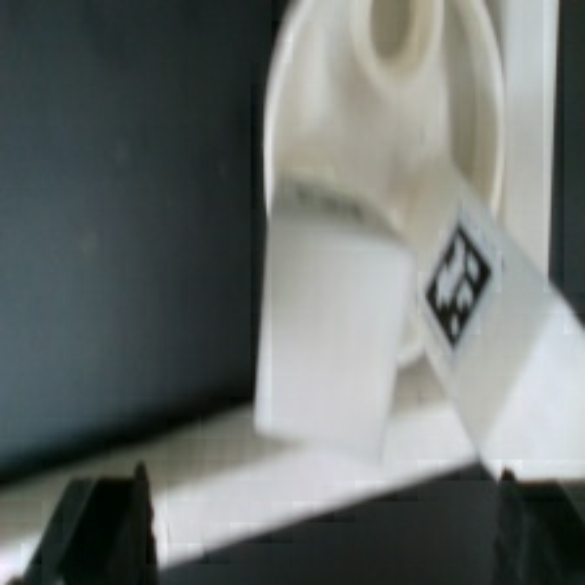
> Is it point (x=481, y=361) or point (x=398, y=291) that's closer to the camera?
A) point (x=398, y=291)
B) point (x=481, y=361)
A) point (x=398, y=291)
> Give me the direct distance from point (x=560, y=131) to point (x=126, y=207).
A) 36cm
B) 21cm
B) 21cm
> Is point (x=450, y=369) at a shallower depth than point (x=560, y=131)?
A) Yes
B) No
A) Yes
